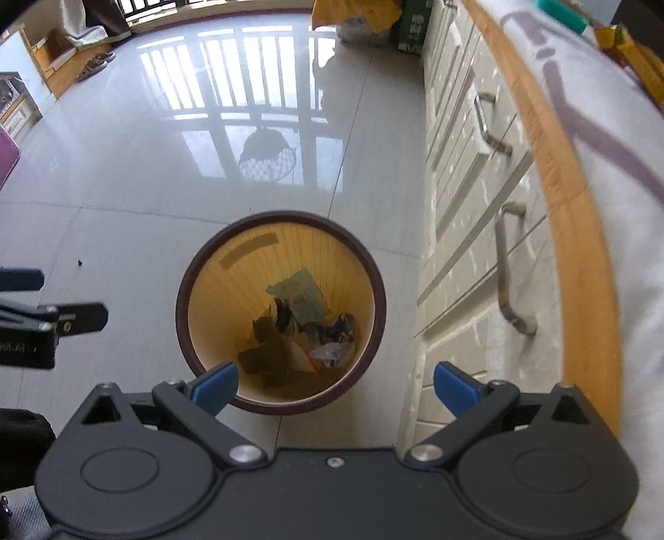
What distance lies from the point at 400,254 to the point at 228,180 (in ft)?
1.579

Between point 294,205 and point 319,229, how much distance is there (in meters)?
0.354

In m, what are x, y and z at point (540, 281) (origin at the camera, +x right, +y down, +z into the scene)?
(0.132, -0.005, 0.173)

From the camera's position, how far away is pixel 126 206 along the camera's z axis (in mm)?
708

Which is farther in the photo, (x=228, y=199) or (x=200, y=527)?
(x=228, y=199)

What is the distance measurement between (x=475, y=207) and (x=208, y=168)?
71.8 centimetres

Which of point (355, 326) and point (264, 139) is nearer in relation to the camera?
point (355, 326)

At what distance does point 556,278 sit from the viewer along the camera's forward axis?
15.4 cm

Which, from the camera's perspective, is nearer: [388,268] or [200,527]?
[200,527]

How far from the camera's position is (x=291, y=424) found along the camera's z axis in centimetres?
53.4

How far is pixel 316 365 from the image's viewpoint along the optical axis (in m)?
0.511

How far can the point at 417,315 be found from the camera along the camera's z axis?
1.714 feet

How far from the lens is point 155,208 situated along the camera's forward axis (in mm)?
705

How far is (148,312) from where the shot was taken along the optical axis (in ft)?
1.976

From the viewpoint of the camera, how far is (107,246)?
2.166 feet

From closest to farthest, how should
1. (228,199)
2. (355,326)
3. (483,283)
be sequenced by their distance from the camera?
(483,283) < (355,326) < (228,199)

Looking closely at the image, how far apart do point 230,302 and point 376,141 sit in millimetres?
622

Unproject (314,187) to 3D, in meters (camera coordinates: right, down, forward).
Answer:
(-0.063, -0.248, 0.733)

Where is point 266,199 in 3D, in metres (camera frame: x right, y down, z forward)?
(-0.179, -0.218, 0.718)

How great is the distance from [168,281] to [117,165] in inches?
21.19

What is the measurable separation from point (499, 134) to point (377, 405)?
48.4 centimetres

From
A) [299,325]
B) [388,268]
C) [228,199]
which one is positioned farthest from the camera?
[228,199]

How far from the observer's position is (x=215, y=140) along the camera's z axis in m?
0.800
